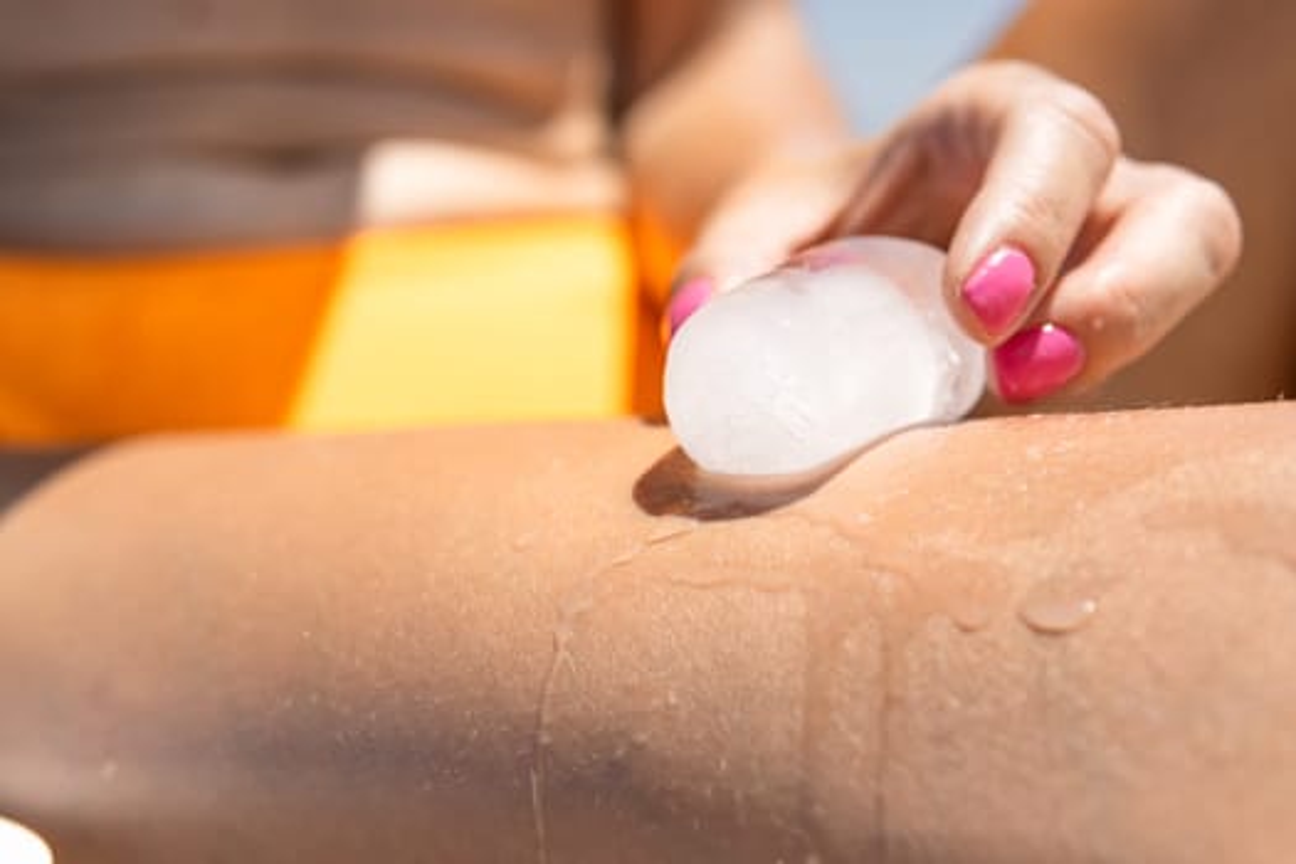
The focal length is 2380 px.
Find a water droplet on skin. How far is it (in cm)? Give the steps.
Pixel: (1057, 606)
Endpoints: (1018, 610), (1097, 603)
Span in the image = √((1097 − 1018)² + (610 − 603)²) = 79 px
Physical span ≈ 1.0 cm
Distance = focal length × physical span / span in the image = 2380 × 1.0 / 79 = 30.1 cm
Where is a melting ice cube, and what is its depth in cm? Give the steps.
Pixel: (820, 361)
Endpoints: (667, 413), (949, 314)
Span in the image = √((949 − 667)² + (413 − 314)²) = 299 px
Physical span ≈ 4.5 cm
Distance = focal length × physical span / span in the image = 2380 × 4.5 / 299 = 35.8 cm
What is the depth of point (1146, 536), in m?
0.315
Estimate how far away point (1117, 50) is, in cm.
51.9
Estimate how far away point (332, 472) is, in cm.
42.1
